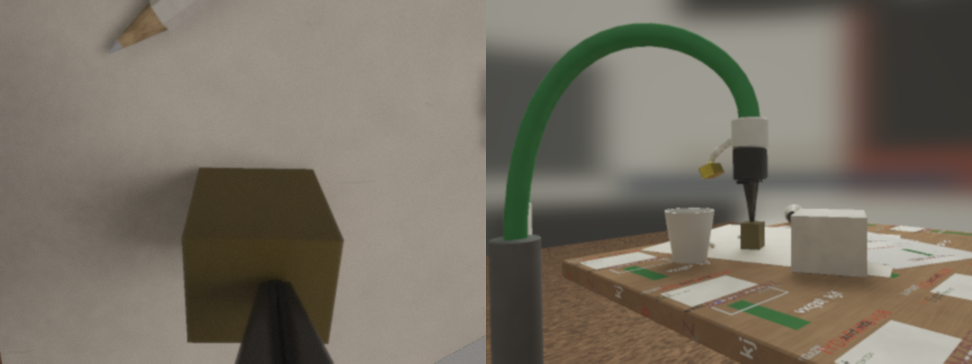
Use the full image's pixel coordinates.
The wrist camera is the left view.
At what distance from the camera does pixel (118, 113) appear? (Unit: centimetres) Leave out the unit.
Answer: 13.9
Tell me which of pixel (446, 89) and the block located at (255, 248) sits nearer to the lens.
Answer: block located at (255, 248)
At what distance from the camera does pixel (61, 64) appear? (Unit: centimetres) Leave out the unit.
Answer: 13.2
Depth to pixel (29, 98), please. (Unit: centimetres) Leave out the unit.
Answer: 13.7
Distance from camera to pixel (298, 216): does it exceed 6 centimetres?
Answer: Yes.
